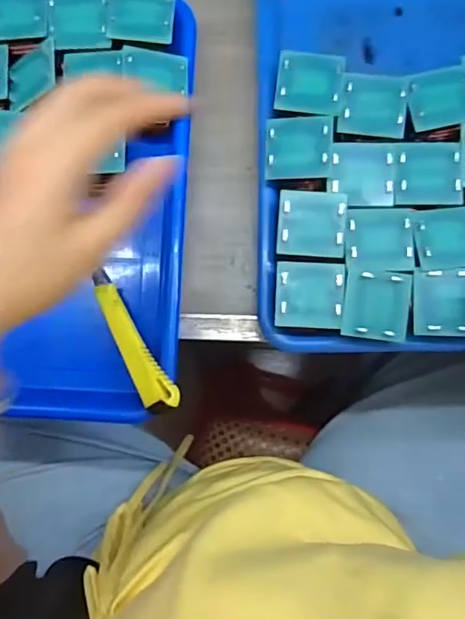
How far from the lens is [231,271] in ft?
1.275

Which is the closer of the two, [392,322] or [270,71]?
[392,322]

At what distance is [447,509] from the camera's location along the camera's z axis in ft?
1.560

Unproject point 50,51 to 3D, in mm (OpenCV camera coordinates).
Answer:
(-131, -186, 357)

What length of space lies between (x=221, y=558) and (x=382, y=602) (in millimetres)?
73

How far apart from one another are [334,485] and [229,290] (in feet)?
0.537

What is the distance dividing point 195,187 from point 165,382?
6.06 inches

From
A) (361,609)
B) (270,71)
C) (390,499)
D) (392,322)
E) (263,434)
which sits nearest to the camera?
(361,609)

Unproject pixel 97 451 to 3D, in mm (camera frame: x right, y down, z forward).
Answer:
(-150, 158, 553)

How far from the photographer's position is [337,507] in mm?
342

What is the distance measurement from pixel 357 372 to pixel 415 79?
15.84 inches

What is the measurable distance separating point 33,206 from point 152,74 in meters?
0.200

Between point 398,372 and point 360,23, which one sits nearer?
point 360,23

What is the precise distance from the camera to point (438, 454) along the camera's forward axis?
0.483 metres

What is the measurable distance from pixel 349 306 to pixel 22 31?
1.021 ft

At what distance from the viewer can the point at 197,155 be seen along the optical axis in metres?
0.394

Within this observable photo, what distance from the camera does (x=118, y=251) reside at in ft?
1.293

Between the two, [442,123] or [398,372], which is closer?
[442,123]

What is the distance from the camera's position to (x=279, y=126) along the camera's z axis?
0.352m

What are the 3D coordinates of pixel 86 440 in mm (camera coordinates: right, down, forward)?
(-164, 148, 558)

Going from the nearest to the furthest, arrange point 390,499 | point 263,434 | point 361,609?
point 361,609, point 390,499, point 263,434

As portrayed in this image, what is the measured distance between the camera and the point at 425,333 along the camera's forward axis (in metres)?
0.337

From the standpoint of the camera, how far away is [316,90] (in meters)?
0.353
